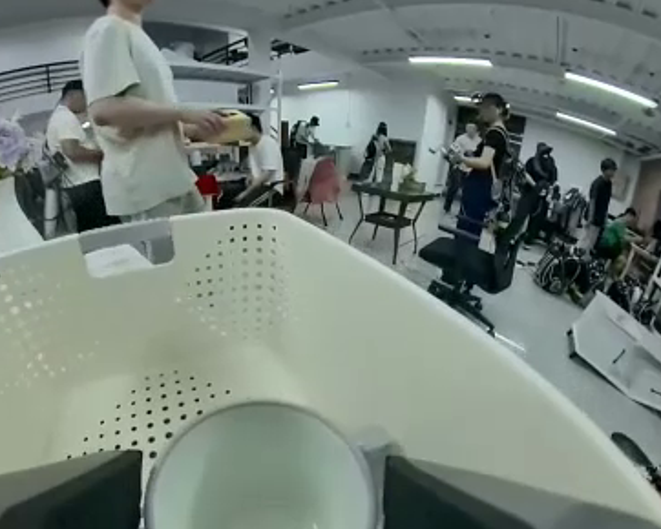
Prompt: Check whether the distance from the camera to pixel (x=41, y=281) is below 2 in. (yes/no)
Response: no

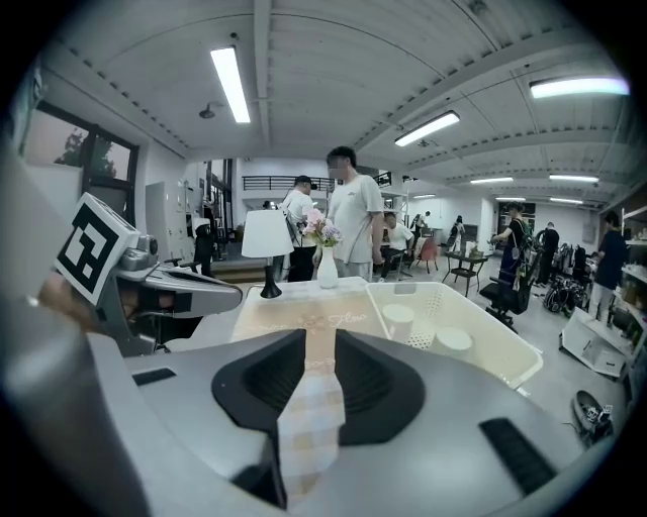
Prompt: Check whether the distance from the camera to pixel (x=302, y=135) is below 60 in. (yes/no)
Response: no

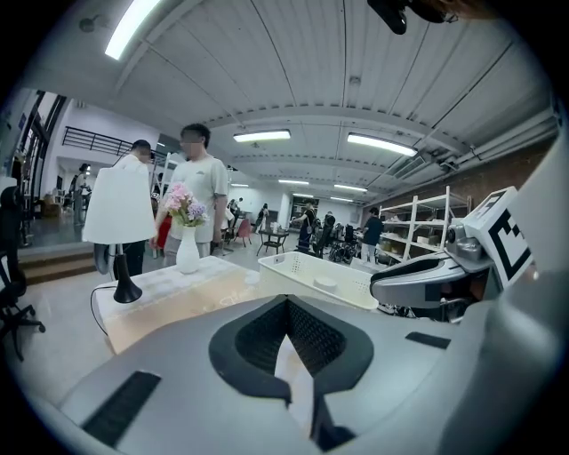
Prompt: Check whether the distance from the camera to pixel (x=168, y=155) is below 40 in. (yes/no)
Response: no

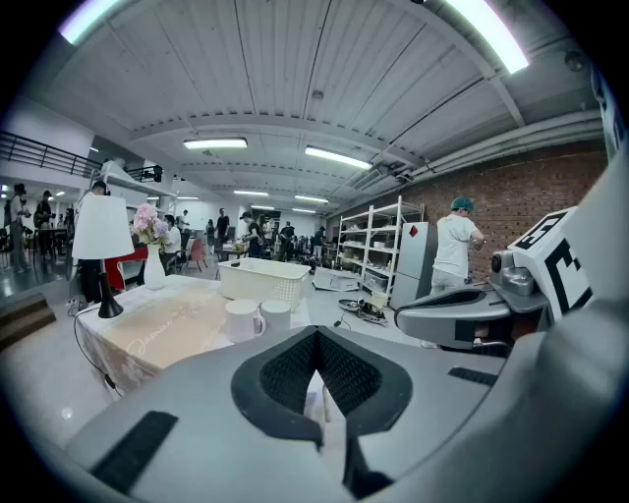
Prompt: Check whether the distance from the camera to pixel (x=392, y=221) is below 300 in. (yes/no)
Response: yes

